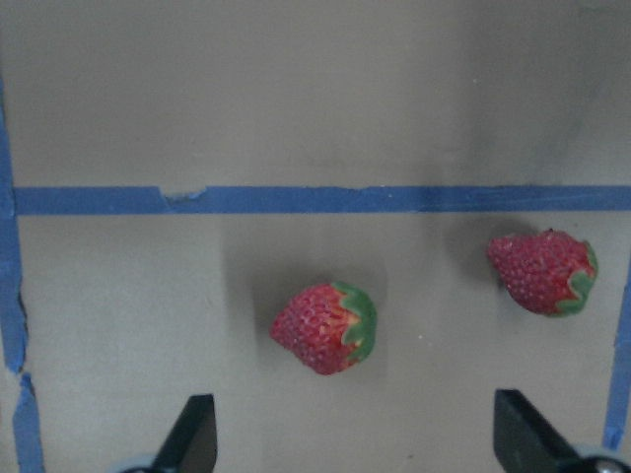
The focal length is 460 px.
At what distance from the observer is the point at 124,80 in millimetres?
154

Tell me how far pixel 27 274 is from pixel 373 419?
143mm

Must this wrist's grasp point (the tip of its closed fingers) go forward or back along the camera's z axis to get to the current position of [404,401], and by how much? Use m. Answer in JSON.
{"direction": "forward", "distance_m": 0.027}

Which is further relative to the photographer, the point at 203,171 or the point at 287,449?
the point at 287,449

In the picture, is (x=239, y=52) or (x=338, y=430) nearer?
(x=239, y=52)

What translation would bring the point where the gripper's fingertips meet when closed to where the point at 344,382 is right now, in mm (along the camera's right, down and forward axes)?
(-1, 0, 23)

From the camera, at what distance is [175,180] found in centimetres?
16.2

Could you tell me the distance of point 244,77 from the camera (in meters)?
0.158

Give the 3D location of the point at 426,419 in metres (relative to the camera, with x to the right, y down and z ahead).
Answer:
(0.046, 0.075, 0.190)

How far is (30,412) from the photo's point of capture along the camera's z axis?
172 mm

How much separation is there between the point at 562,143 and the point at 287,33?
110mm

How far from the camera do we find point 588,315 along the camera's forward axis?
0.622ft

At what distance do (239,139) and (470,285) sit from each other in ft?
0.345

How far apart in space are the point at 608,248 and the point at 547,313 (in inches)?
1.95

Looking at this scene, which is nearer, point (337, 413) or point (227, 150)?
point (227, 150)

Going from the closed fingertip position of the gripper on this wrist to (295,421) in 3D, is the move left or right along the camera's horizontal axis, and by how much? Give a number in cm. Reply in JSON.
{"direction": "left", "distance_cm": 2.1}

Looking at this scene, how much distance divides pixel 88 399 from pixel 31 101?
11.0 centimetres

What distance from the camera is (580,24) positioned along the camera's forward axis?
166 mm

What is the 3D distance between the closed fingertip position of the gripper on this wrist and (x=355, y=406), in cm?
2.8

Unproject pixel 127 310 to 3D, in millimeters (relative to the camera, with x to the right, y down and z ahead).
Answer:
(-70, 27, 169)

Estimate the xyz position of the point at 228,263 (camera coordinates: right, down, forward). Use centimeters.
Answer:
(-3.3, 0.9, 17.0)

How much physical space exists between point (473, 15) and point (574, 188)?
76 mm

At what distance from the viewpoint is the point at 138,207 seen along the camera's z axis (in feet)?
0.532

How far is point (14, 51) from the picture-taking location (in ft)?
0.488

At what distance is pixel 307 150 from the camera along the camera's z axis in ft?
0.540
